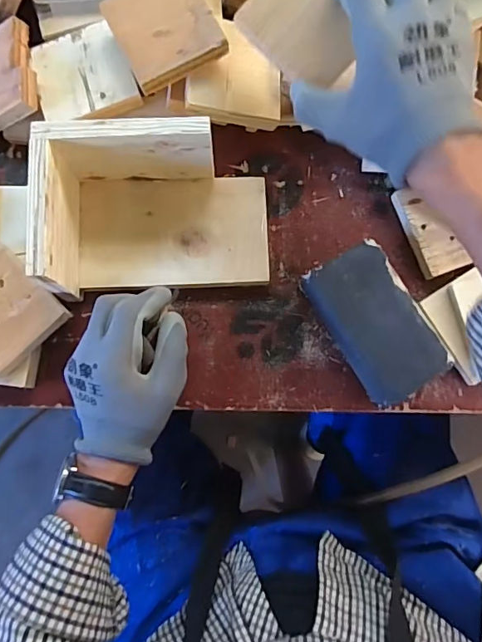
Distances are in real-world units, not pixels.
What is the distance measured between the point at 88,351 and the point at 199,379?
109mm

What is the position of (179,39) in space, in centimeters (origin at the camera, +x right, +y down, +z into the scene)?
(-5.3, -24.1, 41.2)

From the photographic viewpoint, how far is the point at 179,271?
0.44 m

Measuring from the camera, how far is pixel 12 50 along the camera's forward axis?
0.44 metres

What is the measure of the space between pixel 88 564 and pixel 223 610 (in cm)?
16.0

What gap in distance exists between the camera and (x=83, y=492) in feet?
1.21

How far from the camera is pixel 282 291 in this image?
1.499ft

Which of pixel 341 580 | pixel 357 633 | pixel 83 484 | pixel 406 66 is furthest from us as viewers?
pixel 341 580

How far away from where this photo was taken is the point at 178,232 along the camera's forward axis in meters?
0.45

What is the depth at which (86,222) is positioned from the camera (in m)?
0.45

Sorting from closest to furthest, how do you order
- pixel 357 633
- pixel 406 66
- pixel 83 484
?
pixel 406 66
pixel 83 484
pixel 357 633

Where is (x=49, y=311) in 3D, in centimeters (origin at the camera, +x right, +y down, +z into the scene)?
(-16.5, -0.9, 41.2)

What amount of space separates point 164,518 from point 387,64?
1.569ft

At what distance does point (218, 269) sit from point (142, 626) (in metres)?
0.36

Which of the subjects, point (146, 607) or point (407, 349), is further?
point (146, 607)

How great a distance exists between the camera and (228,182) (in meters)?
0.46

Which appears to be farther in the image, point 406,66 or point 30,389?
point 30,389

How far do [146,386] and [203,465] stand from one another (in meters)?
0.28

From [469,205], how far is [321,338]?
18.0 centimetres

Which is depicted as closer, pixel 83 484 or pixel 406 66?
pixel 406 66

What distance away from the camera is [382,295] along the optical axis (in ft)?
1.40

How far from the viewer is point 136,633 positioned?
1.553 ft

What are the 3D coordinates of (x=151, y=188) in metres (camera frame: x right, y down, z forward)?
(-0.085, -0.125, 0.455)
